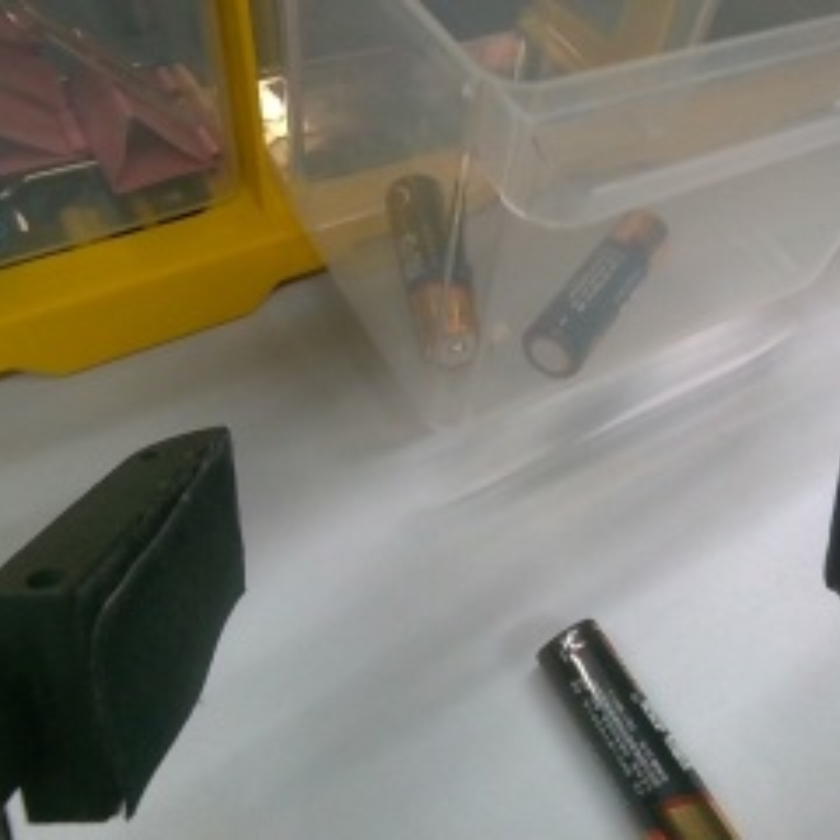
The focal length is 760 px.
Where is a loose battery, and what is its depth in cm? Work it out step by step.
Pixel: (631, 733)
Edge pixels: (608, 762), (660, 727)
Size in the image = √((660 − 608)² + (762 − 727)²) = 63 px
Real size ≈ 1.1 cm
Distance from the camera = focal length × real size / size in the image = 760 × 1.1 / 63 = 13.3 cm
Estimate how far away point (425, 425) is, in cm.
18.6
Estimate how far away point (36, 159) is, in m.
0.156
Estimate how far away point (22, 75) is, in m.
0.144
